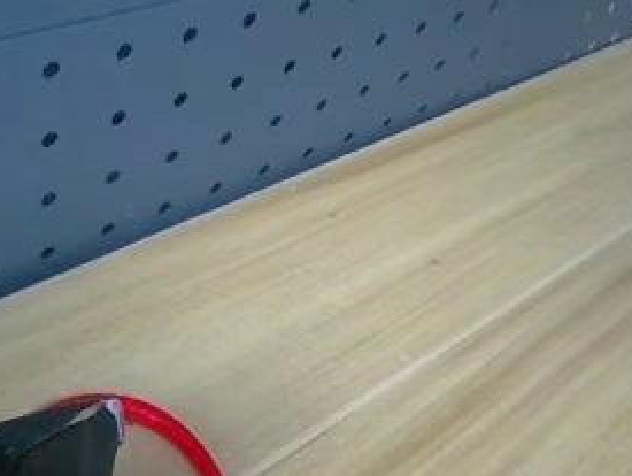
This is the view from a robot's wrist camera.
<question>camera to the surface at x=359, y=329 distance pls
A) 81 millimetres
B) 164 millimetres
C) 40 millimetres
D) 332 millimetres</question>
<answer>D</answer>
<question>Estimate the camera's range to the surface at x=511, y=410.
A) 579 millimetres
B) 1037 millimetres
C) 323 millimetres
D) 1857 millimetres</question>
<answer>C</answer>
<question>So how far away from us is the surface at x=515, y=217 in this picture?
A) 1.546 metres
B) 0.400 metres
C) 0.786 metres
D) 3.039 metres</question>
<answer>B</answer>
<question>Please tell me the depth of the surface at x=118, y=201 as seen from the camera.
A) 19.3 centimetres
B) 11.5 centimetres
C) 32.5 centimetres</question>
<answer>C</answer>
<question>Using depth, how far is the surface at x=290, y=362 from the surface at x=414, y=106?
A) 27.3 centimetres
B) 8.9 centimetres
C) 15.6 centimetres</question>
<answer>C</answer>
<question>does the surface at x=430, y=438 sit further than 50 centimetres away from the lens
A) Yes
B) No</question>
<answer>B</answer>
